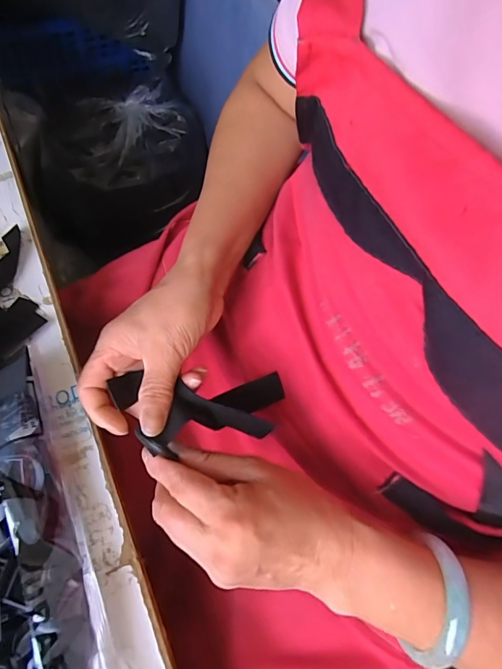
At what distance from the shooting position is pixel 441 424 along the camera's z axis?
295mm

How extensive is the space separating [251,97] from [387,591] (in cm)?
38.0

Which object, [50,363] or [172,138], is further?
[172,138]

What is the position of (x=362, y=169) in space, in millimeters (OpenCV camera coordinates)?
(56, -90, 226)

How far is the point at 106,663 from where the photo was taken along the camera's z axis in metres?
0.272

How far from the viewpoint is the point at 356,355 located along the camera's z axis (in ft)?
0.986

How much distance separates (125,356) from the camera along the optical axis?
0.937ft

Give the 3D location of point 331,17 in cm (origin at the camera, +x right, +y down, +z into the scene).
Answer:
(4.1, -17.5, 21.9)

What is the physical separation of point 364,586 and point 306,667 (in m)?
0.146

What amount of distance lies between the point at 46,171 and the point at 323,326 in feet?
2.524

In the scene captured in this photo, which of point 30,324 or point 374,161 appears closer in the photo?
point 374,161

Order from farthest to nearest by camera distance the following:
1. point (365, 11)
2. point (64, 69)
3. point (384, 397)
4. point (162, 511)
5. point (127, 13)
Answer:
point (64, 69)
point (127, 13)
point (384, 397)
point (162, 511)
point (365, 11)

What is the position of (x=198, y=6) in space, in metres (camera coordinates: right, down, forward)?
(-0.112, -0.675, 0.768)

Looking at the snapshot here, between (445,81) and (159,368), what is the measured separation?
0.222 meters

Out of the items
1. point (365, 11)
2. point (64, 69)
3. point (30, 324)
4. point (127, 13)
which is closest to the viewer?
point (365, 11)

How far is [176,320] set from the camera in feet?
0.912

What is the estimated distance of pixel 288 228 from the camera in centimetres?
33.2

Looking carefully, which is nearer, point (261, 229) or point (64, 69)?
point (261, 229)

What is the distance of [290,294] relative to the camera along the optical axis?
0.320 m

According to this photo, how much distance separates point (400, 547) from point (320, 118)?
27.1 centimetres

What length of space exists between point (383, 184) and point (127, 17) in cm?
81.3

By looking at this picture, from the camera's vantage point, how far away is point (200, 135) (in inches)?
33.27

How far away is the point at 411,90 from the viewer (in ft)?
0.680
